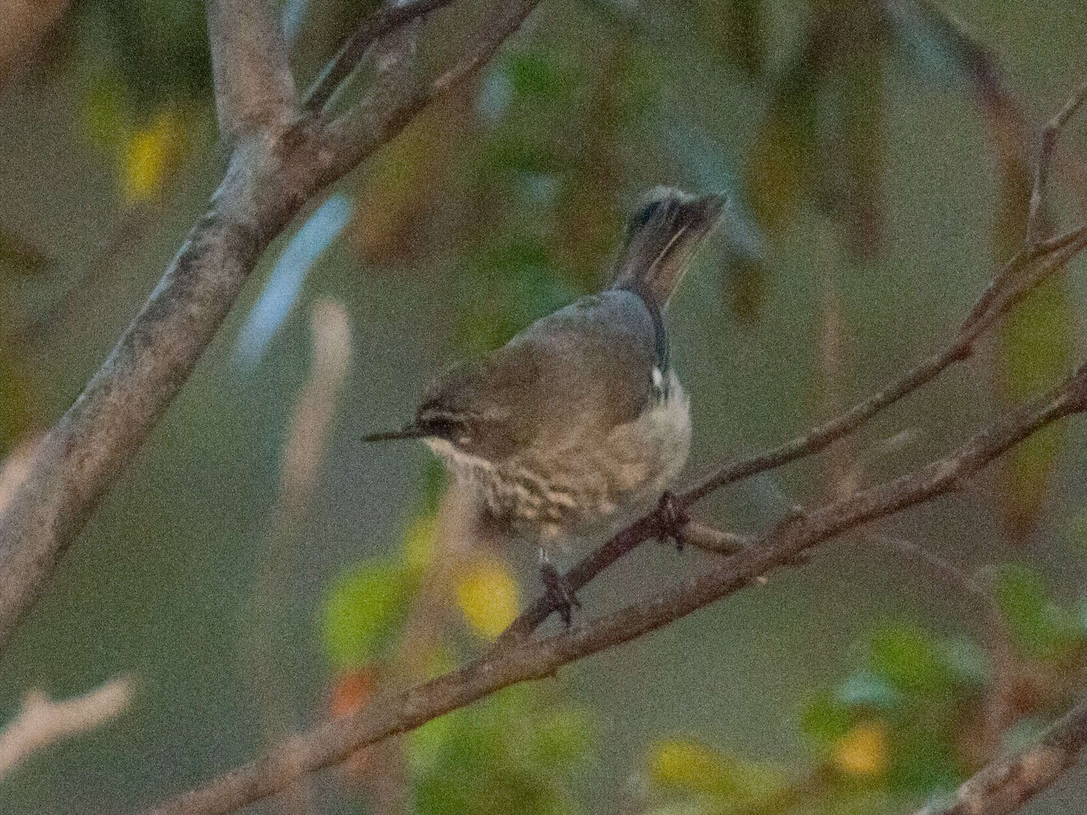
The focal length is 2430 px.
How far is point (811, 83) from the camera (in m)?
0.53
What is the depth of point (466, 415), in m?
0.51
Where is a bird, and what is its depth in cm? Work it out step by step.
Position in the image: (578, 400)
Endpoints: (502, 530), (708, 194)
Span in pixels = sqrt((708 - 502)^2 + (530 - 194)^2) = 394 px
Actual span ≈ 8.5 cm
Depth = focal length * actual span / span in pixels = 2430 * 8.5 / 394 = 52.4 cm
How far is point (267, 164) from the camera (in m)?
0.43
